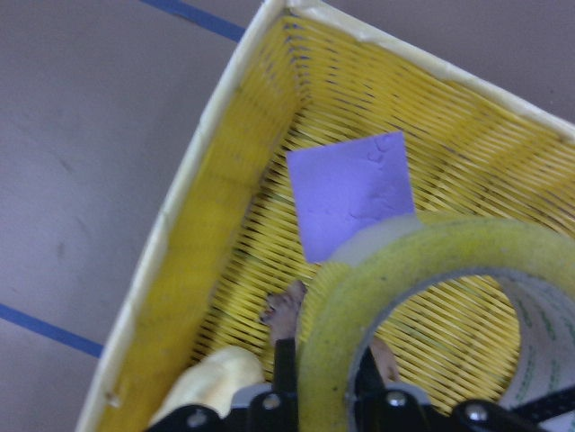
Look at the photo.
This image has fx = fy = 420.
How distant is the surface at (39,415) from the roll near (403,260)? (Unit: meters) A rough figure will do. Best guess: 0.30 meters.
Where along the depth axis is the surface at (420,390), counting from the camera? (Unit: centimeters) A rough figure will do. Looks like 12 centimeters.
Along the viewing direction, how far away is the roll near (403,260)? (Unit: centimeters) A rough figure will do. Close to 13 centimeters.
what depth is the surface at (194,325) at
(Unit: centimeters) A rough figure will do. Its depth is about 27 centimeters.
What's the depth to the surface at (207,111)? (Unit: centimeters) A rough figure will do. It's roughly 21 centimeters from the lens.
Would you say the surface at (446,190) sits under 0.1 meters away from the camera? No.
